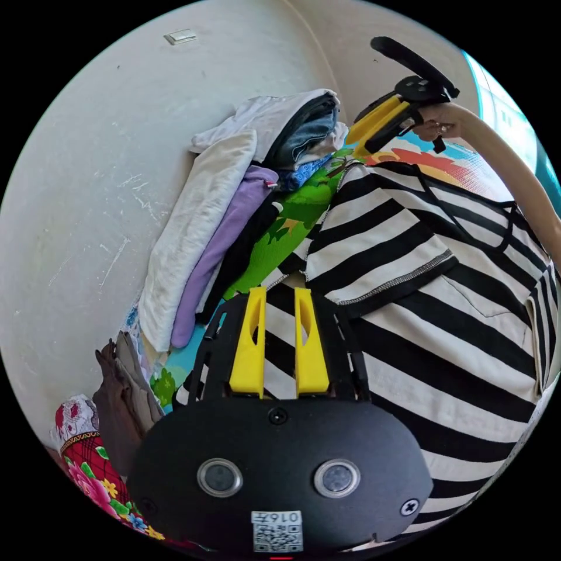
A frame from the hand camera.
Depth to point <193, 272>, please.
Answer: 332 mm.
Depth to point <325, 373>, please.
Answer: 65 mm.
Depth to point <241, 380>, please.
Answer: 63 mm.
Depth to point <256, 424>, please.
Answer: 43 mm.
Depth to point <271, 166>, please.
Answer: 376 mm.
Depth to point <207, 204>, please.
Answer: 326 mm.
